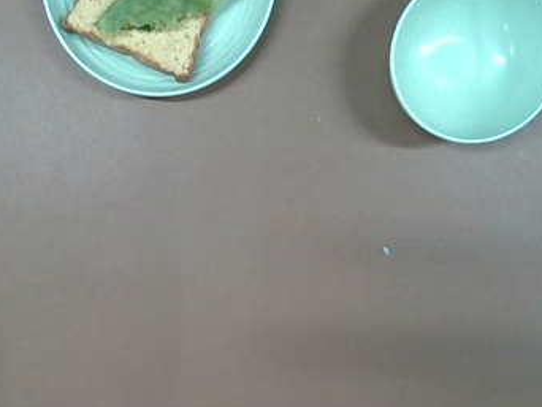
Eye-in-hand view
The spot at (148,336) — depth (centimeters)? Round it.
57
Please report the distance between the lens and the spot at (118,205). [centimeters] Round it.
56
Quick one: depth of the spot at (281,266) (centimeters)? Round it.
57
Give the 3D distance separating the spot at (213,40) and the spot at (148,336). [centimeters] Round it.
27
Depth of the spot at (10,8) from the viewer (centimeters)? Round it.
54
From this vantage point, how far off is the spot at (213,40) (centimeters)? Round it.
55
I'm checking: the spot at (192,260) further than 100 cm from the camera? Answer yes or no.
No.
So how far away from us is the spot at (118,338) in this picture (centimeters)? Round it.
56
